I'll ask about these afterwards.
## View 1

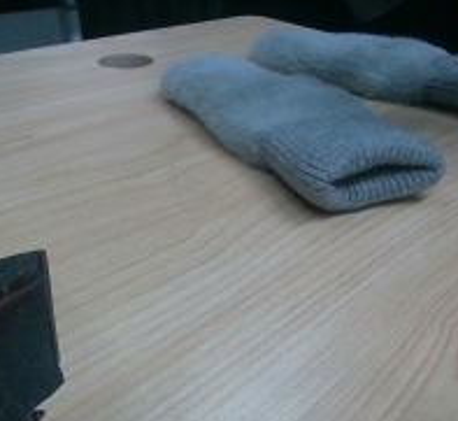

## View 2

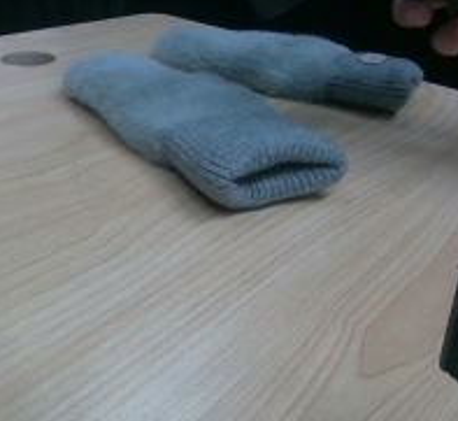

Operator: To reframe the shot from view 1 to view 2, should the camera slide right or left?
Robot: right
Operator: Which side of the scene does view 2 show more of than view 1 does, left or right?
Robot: right
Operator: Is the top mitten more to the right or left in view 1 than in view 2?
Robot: right
